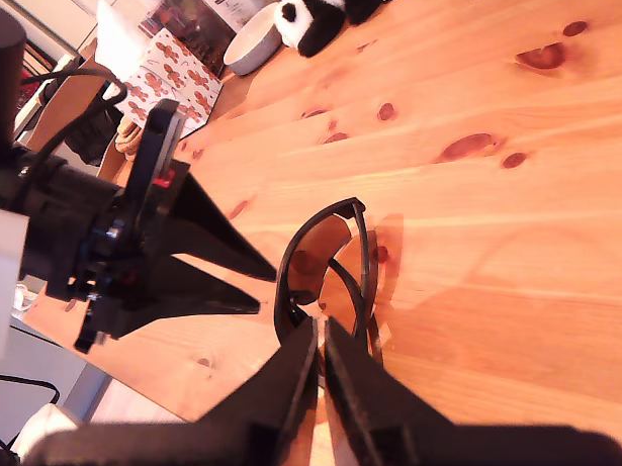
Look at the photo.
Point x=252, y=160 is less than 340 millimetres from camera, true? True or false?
false

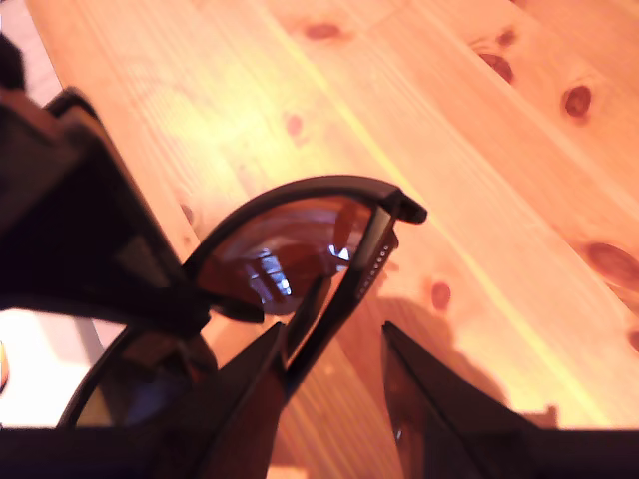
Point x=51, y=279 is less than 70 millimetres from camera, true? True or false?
false

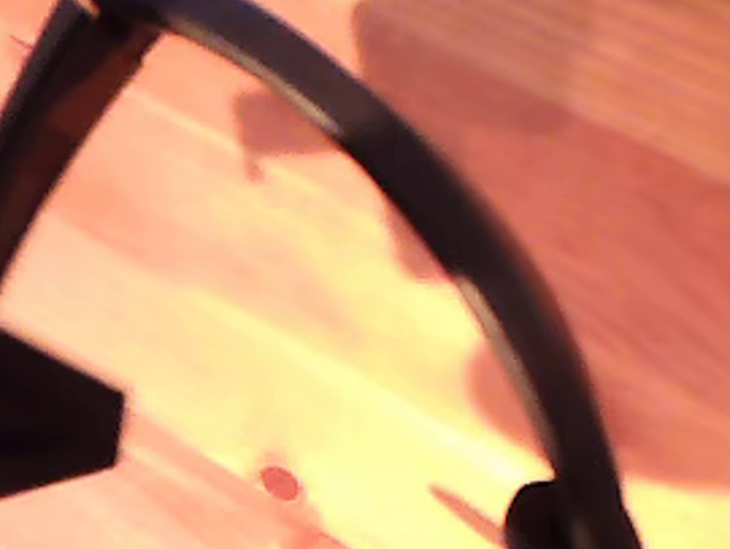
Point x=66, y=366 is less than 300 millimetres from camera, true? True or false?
true

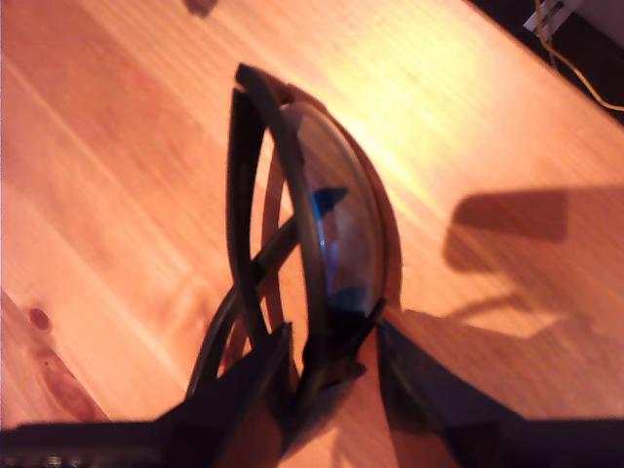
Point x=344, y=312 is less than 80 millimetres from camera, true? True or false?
false

